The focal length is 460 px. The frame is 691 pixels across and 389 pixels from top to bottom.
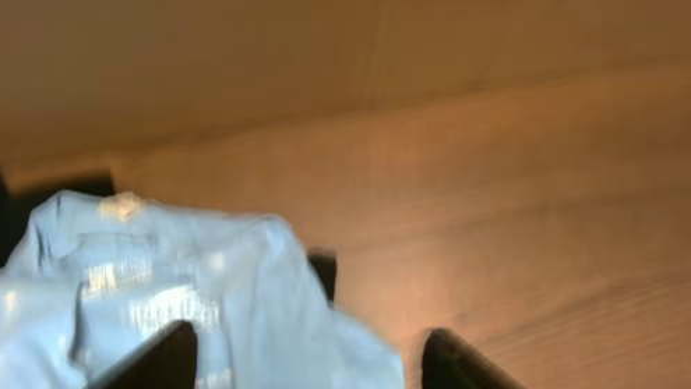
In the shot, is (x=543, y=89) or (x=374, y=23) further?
(x=543, y=89)

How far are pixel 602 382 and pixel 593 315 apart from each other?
0.204 feet

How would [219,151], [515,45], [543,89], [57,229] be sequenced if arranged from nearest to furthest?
[57,229] → [515,45] → [219,151] → [543,89]

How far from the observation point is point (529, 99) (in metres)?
0.567

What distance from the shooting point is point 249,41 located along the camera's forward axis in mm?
370

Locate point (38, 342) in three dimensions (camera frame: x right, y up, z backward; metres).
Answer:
(-0.276, -0.133, -0.389)

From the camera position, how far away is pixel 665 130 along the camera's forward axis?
0.560 meters

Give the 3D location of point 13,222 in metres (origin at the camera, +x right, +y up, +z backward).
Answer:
(-0.353, -0.030, -0.454)

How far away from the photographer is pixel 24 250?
0.430m

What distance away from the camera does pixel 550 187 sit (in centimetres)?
52.5

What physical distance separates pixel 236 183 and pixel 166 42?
19.4cm

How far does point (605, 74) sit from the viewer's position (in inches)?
23.07

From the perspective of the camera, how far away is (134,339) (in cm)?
40.5

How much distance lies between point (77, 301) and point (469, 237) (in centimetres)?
39.4

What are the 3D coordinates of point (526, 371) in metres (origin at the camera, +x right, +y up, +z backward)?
(0.174, -0.170, -0.451)

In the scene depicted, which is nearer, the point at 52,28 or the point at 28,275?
the point at 52,28

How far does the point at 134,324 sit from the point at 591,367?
43.6 cm

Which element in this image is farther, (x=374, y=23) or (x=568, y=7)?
(x=568, y=7)

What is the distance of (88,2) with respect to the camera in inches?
11.33

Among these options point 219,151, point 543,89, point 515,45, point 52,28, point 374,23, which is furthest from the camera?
point 543,89

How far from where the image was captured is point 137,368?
0.070 metres

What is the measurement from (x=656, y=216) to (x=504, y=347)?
231mm

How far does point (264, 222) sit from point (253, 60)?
0.167 m
